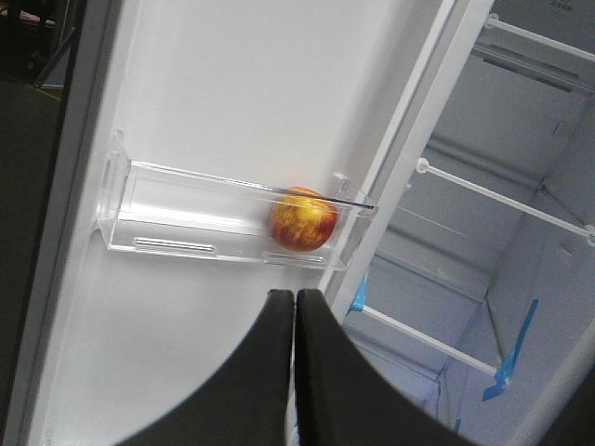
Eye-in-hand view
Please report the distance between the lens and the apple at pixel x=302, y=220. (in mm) Around 491 mm
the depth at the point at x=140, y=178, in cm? Around 45.4 cm
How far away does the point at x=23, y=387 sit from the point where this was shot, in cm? Around 51.5 cm
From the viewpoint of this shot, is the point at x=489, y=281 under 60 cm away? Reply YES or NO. NO
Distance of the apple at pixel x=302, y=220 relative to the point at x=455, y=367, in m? Around 0.804 m
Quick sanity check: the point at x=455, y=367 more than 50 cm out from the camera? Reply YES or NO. YES
